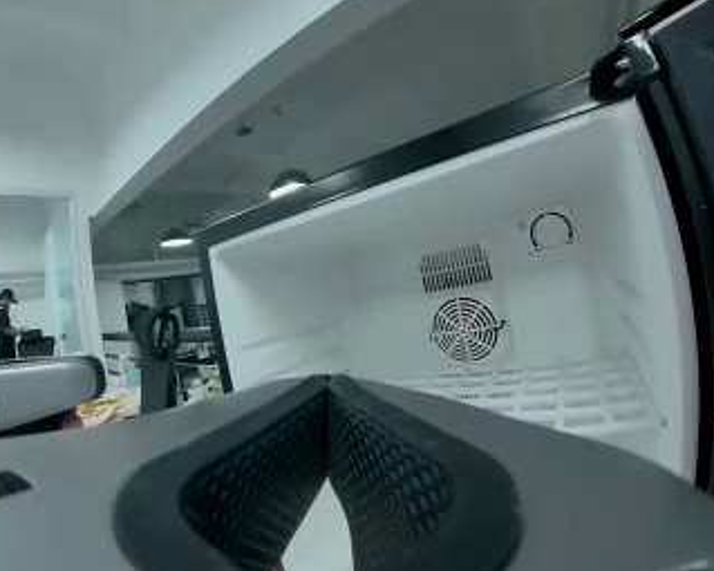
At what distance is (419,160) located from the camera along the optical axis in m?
0.205

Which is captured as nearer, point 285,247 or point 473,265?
point 285,247

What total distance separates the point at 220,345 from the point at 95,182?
340.0 centimetres

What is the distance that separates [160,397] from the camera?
2.922ft

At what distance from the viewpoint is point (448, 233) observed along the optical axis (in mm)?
408

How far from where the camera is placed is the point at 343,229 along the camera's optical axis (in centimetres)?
31.2

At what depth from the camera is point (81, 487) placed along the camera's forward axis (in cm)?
4.9

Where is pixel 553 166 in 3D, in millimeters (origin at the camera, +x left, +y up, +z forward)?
(-132, 74, 199)

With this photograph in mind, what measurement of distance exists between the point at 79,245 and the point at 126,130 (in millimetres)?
1172

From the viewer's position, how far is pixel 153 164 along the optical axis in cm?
197.6

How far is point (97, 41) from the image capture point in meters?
2.093

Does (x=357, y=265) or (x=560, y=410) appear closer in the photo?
(x=560, y=410)

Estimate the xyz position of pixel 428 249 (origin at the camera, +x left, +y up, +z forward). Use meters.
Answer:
(-0.091, 0.044, 0.427)

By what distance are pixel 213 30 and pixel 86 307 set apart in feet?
8.326

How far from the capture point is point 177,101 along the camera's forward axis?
161.7 cm

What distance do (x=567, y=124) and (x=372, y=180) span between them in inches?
4.97

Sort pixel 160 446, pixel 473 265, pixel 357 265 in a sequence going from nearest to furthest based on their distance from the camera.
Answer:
1. pixel 160 446
2. pixel 473 265
3. pixel 357 265

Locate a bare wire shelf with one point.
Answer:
[553,388]
